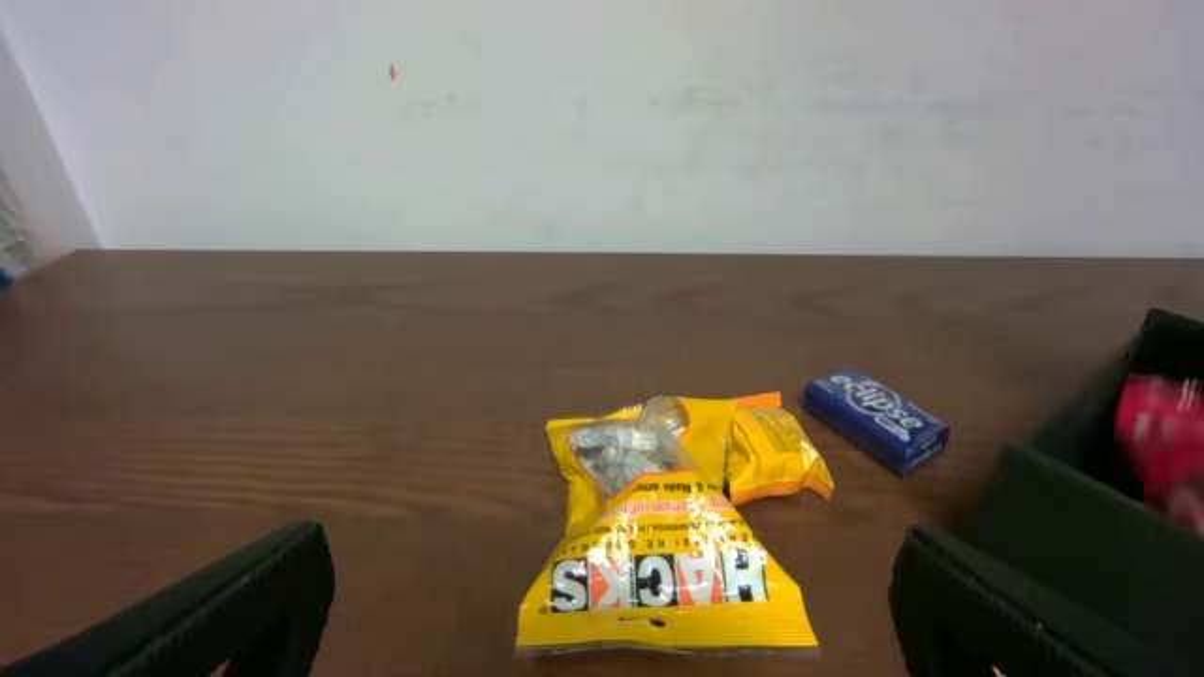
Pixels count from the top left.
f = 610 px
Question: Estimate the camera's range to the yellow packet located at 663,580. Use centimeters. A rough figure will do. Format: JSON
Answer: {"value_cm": 24}

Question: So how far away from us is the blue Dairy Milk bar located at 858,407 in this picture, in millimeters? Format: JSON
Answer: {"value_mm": 359}

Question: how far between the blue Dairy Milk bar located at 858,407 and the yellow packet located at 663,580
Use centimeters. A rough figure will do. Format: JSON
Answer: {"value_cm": 18}

